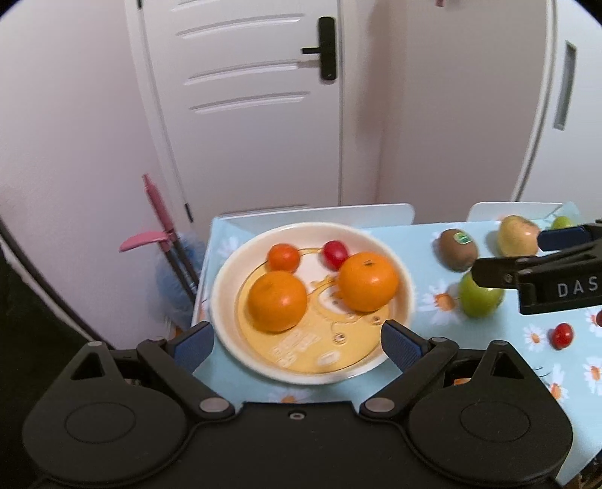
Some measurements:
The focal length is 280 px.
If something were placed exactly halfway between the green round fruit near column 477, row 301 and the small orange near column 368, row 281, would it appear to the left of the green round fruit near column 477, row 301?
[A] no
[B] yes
B
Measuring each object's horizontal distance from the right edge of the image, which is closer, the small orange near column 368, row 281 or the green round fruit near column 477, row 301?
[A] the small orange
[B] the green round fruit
B
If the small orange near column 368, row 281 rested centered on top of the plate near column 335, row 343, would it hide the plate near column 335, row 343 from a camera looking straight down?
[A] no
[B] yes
A
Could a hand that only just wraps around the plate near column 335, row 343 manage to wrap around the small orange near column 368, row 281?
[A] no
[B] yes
B
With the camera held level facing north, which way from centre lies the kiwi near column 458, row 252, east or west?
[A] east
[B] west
A
